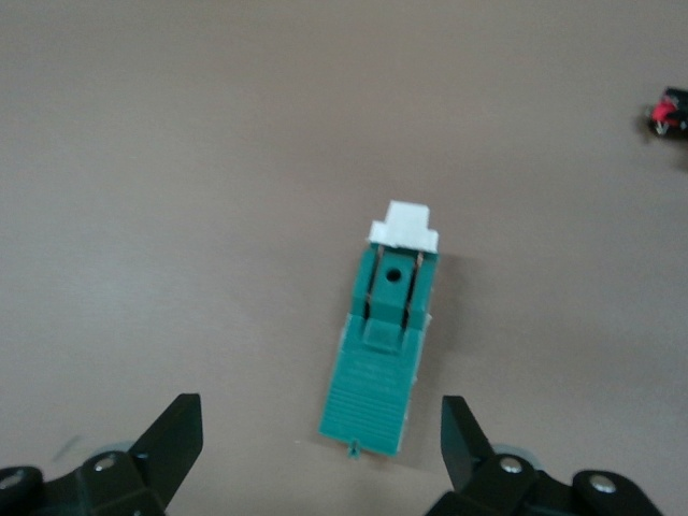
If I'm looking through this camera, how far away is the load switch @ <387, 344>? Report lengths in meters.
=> About 0.225 m.
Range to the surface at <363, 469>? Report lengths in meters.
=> It's 0.237 m away.
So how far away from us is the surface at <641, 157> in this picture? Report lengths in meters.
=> It's 0.287 m away.
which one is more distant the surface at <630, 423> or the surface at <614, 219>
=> That's the surface at <614, 219>.
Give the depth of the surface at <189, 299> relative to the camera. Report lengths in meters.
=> Approximately 0.288 m.
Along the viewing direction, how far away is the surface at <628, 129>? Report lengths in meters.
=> Depth: 0.296 m.
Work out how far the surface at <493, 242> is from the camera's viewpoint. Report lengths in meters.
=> The depth is 0.278 m.
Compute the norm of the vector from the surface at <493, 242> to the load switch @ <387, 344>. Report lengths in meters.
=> The distance is about 0.109 m.
